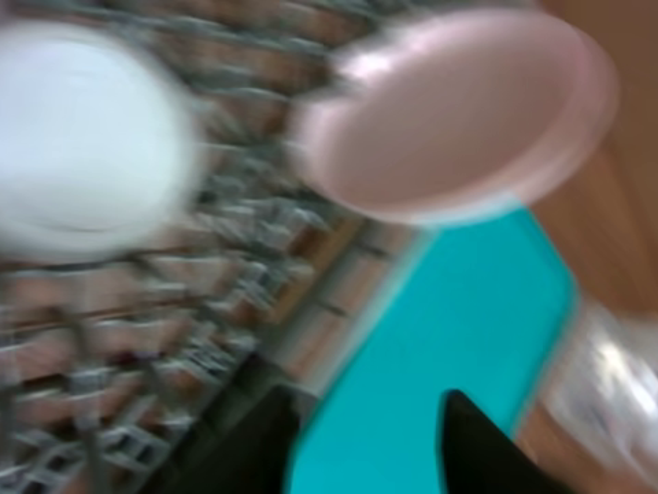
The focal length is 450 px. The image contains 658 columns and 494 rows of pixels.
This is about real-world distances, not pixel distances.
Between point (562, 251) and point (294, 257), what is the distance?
44.1 cm

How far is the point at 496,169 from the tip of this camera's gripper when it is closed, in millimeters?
159

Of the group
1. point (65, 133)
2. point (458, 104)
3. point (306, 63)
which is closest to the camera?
point (65, 133)

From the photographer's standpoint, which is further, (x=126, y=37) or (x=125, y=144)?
(x=126, y=37)

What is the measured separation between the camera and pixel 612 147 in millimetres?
624

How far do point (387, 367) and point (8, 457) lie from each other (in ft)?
0.992

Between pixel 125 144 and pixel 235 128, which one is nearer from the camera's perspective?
pixel 125 144

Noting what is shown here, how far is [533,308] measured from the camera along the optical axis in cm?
58.6

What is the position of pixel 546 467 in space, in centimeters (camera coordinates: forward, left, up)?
(67.0, -34.3, -34.8)

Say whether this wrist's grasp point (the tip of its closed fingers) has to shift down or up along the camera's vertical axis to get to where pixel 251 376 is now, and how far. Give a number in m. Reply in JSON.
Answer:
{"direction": "down", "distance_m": 0.056}

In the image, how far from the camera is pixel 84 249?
207 mm

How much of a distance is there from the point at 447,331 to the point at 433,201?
30.9 cm

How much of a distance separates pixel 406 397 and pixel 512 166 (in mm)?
330

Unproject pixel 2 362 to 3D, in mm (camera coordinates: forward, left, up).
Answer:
(276, 190, -68)

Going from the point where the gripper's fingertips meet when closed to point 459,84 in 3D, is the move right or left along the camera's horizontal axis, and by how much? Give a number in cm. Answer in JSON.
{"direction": "right", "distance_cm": 7.7}

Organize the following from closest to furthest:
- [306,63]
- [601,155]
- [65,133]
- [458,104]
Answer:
[65,133], [458,104], [306,63], [601,155]

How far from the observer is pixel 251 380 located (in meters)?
0.311

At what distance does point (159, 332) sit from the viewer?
319 millimetres

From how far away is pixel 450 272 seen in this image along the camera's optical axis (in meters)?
0.484

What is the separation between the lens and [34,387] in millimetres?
286

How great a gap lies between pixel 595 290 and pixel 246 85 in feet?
2.079

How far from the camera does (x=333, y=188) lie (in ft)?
0.871

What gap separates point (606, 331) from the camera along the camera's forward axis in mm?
673

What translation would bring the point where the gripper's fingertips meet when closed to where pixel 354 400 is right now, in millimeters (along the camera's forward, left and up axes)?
(339, -18, -115)

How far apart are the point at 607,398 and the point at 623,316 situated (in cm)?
15.5

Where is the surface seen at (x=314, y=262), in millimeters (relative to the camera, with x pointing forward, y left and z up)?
(348, 10, -12)

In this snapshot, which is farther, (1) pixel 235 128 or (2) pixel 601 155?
(2) pixel 601 155
